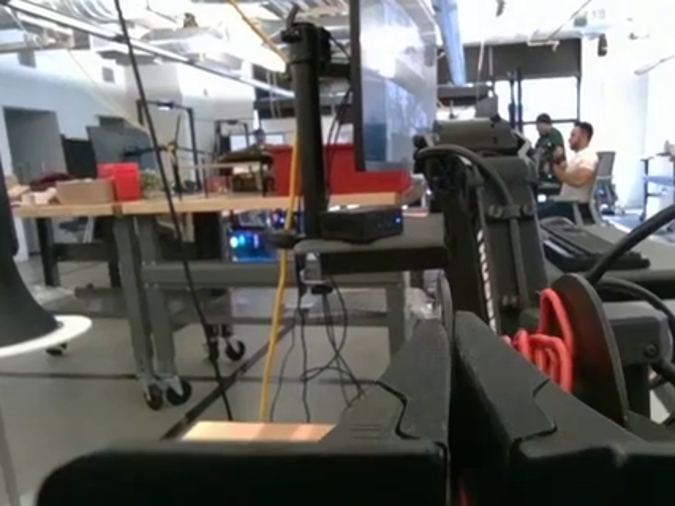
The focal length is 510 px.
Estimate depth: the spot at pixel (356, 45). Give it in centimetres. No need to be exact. 80 cm
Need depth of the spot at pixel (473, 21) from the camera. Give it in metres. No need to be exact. 5.04 m
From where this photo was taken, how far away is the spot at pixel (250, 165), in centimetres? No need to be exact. 234 cm
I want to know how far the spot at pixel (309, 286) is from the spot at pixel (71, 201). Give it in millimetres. 1897 mm
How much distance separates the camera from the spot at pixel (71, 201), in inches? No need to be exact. 98 in
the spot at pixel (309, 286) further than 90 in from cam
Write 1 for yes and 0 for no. 0
